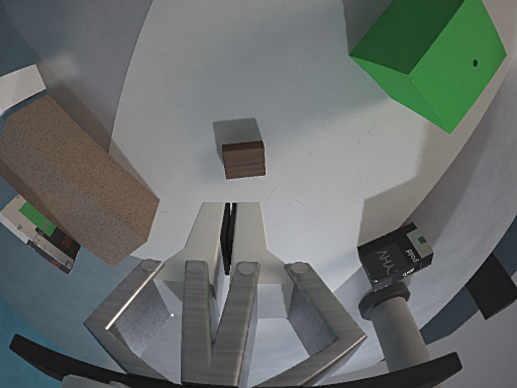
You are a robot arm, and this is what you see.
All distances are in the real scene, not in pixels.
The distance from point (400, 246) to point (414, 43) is 212mm.
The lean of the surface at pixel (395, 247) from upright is 0°.
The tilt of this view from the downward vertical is 37°.
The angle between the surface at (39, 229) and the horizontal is 72°.
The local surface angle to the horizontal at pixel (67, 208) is 0°.
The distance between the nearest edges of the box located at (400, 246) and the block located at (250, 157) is 151mm.
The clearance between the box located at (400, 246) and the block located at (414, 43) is 156mm.
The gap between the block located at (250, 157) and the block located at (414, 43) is 88mm.
